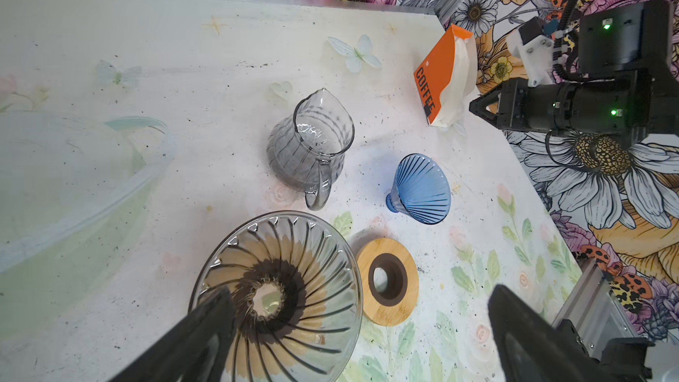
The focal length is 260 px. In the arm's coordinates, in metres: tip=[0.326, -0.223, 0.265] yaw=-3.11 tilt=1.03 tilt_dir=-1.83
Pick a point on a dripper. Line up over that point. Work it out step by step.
Dripper: pixel (282, 272)
Where the gripper would land: (275, 307)
Error right in the picture ≈ -0.001 m
Error up in the picture ≈ 0.025 m
Picture right, in the arm's axes = (cos(yaw), sin(yaw)) = (cos(-3.11), sin(-3.11)) = (-1.000, -0.032)
Picture up, in the arm's axes = (-sin(yaw), cos(yaw)) = (0.032, -1.000)
Move = error right × picture right + error up × picture up = -0.001 × (-1.000, -0.032) + 0.025 × (0.032, -1.000) = (0.002, -0.025) m
Goal = tip + move = (0.326, -0.223) + (0.002, -0.025) = (0.328, -0.248) m
Length of the move = √(0.002² + (-0.025)²) = 0.025 m
Lined up before the move (within 0.02 m)? 0.025 ≥ 0.02, so no
